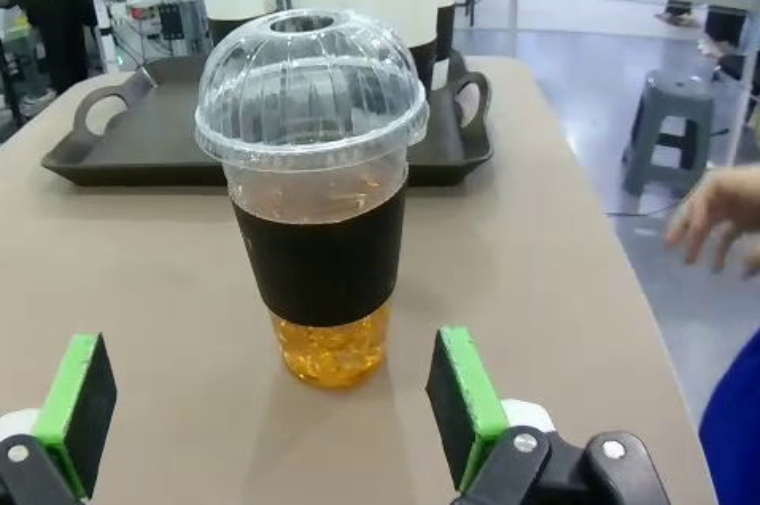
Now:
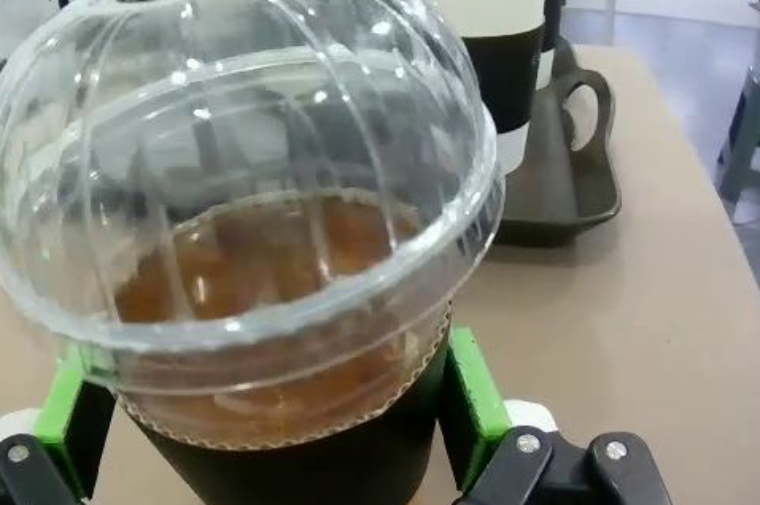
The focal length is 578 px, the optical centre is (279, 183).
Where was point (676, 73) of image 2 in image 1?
[581, 83]
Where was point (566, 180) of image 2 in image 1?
[458, 146]
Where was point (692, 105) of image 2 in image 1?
[596, 111]
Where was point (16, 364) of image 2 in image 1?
[79, 286]
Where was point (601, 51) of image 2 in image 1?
[489, 60]
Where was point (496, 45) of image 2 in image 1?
hidden
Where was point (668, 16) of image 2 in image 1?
[574, 31]
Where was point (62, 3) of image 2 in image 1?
out of view
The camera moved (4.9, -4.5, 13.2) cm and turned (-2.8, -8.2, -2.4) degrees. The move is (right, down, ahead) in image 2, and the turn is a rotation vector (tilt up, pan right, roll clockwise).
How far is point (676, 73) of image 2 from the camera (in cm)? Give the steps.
Match in image 1: (581, 83)
Lens distortion: too large to triangulate
Estimated depth ≈ 236.1 cm
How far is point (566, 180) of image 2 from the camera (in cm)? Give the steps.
Match in image 1: (458, 146)
Lens distortion: too large to triangulate
Estimated depth ≈ 32.0 cm
